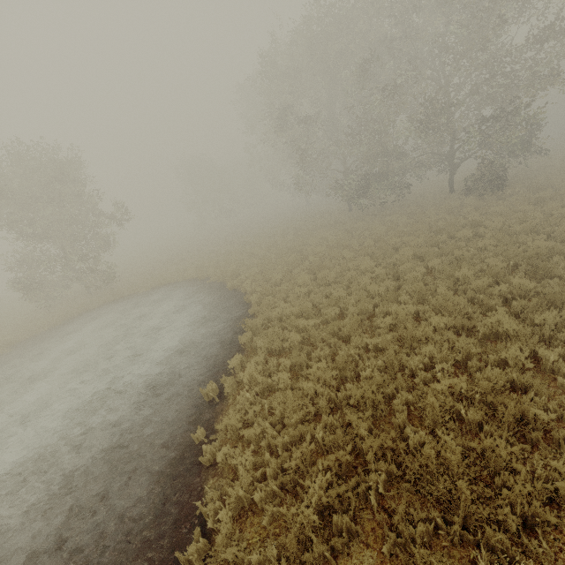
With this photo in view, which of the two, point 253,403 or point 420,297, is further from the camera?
point 420,297

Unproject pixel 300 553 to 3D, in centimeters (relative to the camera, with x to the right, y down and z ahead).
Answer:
(23, 340, 354)

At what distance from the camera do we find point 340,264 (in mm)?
14523

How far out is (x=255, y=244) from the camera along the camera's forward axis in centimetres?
2677

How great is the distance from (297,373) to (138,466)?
13.4 feet

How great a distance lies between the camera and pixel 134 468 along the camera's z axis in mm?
6066

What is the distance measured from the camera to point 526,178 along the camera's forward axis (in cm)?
2088

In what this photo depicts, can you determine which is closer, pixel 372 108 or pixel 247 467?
pixel 247 467

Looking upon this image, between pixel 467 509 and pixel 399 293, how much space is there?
262 inches

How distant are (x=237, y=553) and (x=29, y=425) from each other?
29.1 feet

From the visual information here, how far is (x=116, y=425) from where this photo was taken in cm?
758

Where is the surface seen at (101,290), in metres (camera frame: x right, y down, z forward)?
(-14.89, 0.62, 23.19)

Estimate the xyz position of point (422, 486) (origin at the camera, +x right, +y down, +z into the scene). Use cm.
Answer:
(205, 300, 414)

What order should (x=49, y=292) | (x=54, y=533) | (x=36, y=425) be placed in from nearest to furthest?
(x=54, y=533)
(x=36, y=425)
(x=49, y=292)

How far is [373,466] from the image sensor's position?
434 cm

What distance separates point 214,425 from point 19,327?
20241 mm

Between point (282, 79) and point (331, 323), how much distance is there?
78.1 ft

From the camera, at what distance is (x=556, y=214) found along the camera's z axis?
482 inches

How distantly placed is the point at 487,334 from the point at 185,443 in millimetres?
7495

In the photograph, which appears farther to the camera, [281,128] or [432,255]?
[281,128]

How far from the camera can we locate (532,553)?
3.33 meters

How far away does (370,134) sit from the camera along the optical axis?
2162cm

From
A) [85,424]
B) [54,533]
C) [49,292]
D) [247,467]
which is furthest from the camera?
[49,292]
